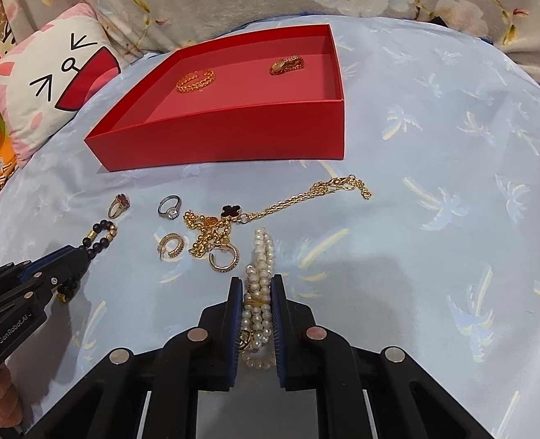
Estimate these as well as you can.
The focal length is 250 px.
Prompt: Less than 10 centimetres from the camera: is that where pixel 132,128 is?
[A] Yes
[B] No
Response: [B] No

Prompt: From the camera's viewpoint, is pixel 212,5 closer in than pixel 121,271?
[A] Yes
[B] No
Response: [B] No

Prompt: How far does pixel 212,5 sit from pixel 215,22?
[A] 4.4 centimetres
[B] 8.2 centimetres
[C] 15.4 centimetres
[D] 28.6 centimetres
Response: [A] 4.4 centimetres

